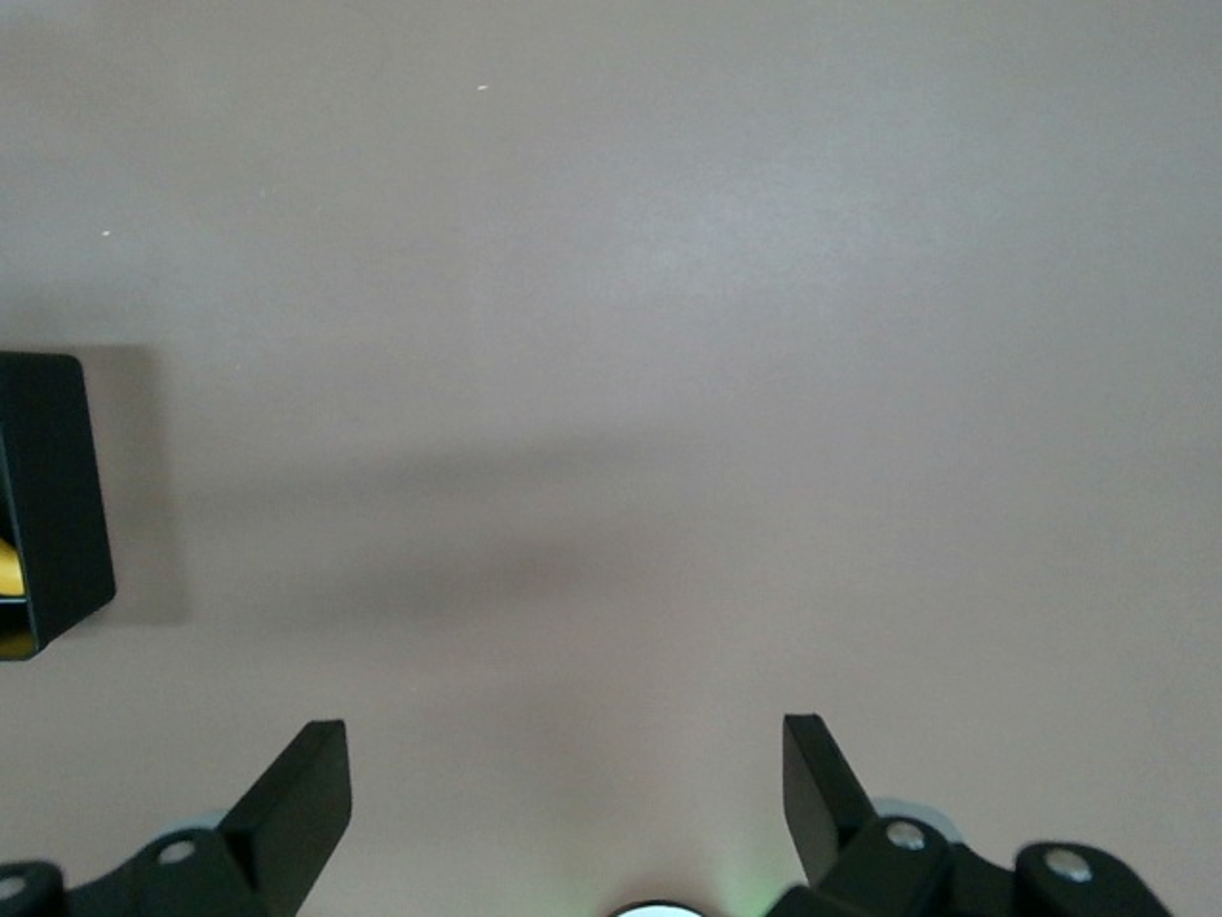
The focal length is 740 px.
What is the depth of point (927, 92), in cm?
55.7
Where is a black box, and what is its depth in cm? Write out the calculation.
Pixel: (52, 516)
Edges: (57, 356), (57, 635)
Size in pixels = 635 - 356 = 279 px
Actual size: about 22.4 cm
Distance from the camera = focal length * actual size / size in pixels = 740 * 22.4 / 279 = 59.4 cm
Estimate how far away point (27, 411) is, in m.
0.56
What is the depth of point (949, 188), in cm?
57.0
